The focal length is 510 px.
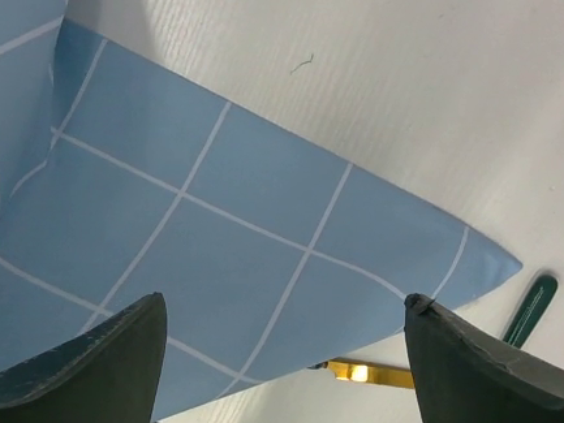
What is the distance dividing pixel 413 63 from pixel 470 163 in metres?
0.07

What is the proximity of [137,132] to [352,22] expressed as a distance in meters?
0.15

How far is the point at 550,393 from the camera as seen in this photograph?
0.245 feet

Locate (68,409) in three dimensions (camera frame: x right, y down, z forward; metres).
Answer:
(-0.035, 0.033, 0.082)

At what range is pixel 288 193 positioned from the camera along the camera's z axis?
0.33 m

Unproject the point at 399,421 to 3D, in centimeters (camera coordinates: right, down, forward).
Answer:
(8.9, 15.9, 37.4)

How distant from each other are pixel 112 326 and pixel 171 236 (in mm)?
231

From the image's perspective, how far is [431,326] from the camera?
4.66 inches

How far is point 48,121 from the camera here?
321 mm

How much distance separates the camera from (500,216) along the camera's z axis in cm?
30.9

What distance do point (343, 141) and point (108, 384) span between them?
23.3 centimetres

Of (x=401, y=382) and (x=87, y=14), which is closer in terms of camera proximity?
(x=87, y=14)

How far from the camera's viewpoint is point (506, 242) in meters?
0.31

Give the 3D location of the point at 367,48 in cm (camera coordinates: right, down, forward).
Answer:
(4.8, -9.1, 28.9)

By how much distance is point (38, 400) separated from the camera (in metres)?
0.07

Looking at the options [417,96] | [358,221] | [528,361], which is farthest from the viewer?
[358,221]

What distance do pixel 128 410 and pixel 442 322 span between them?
0.242ft

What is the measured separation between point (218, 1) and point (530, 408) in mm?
276

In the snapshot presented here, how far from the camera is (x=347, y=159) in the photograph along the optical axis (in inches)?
12.28

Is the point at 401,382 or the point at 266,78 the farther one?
the point at 401,382

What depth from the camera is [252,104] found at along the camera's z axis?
1.016ft

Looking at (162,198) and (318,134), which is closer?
(318,134)

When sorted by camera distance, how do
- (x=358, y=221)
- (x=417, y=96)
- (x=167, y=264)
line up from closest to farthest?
(x=417, y=96) → (x=358, y=221) → (x=167, y=264)
